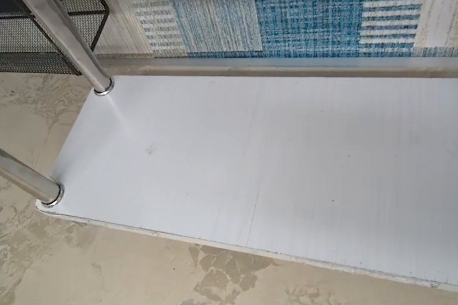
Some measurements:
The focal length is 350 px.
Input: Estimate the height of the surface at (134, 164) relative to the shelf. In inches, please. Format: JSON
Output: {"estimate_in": 0.0}
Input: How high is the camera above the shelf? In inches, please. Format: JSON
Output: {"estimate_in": 12.4}
